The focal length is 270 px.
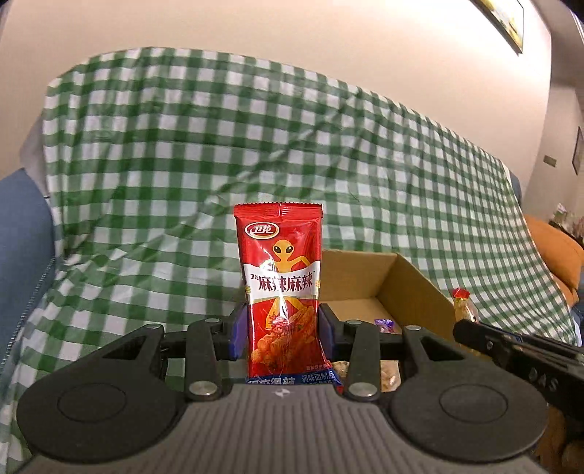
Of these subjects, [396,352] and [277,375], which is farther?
[277,375]

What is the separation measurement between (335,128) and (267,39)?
0.33 metres

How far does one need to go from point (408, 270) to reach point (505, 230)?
82.2cm

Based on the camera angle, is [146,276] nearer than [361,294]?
Yes

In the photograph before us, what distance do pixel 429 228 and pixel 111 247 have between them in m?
0.80

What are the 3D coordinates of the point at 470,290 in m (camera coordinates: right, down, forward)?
(0.560, 0.141, 0.672)

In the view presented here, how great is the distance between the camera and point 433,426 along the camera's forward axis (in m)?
0.04

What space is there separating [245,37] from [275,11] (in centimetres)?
12.7

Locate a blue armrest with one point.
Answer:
(22, 233)

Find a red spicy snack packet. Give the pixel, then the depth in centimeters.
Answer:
(283, 277), 15.9 centimeters

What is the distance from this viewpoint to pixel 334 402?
55mm

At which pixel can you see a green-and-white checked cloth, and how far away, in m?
[219, 164], 0.549 m

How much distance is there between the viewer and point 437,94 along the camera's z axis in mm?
825

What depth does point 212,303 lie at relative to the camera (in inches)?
17.26

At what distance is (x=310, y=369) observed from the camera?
144mm

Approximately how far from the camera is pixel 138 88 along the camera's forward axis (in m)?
0.44

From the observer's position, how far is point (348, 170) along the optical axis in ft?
2.10

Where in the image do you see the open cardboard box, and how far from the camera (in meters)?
(412, 288), 0.436 meters

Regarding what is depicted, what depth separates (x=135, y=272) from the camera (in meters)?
0.41

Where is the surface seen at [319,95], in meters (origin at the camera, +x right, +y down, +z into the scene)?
(0.085, -0.363, 0.589)

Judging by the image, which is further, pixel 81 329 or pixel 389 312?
pixel 389 312

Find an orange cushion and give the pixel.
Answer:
(555, 252)
